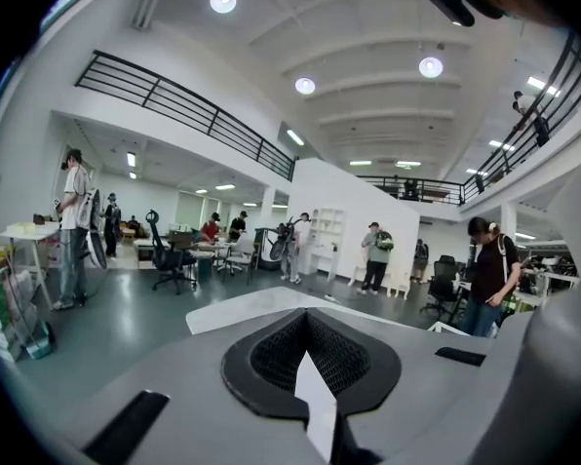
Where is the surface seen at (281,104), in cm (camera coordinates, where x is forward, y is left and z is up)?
(338.2, 30.6, 355.5)

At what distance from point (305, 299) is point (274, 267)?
2530 millimetres

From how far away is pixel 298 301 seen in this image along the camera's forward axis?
738 millimetres

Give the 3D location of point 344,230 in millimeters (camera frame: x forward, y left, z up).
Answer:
(3275, -1250, 48)

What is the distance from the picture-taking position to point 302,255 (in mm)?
3499

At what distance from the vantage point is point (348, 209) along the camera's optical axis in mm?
3254

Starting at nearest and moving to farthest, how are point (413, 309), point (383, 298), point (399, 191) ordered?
point (413, 309) < point (383, 298) < point (399, 191)

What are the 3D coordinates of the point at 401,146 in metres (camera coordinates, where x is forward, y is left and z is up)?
(4.356, -4.194, 3.360)

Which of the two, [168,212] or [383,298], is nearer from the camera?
[383,298]

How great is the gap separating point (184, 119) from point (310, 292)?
3748 millimetres

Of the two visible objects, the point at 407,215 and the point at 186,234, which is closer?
the point at 407,215

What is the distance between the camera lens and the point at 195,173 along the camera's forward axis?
11.633 feet

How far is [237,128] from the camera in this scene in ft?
8.773

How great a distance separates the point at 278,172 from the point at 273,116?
5.201ft

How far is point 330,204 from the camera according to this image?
11.451 ft

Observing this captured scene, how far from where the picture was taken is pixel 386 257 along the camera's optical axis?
253.7cm

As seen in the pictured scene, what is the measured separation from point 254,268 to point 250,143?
9.226 ft

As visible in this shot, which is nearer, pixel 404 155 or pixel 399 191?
pixel 399 191

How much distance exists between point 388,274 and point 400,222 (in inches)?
43.85

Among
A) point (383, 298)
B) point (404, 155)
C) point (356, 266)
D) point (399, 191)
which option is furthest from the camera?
point (404, 155)

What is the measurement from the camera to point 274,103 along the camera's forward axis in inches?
127.43

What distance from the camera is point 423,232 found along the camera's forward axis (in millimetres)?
3414

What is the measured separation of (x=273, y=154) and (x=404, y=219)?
352.9 centimetres
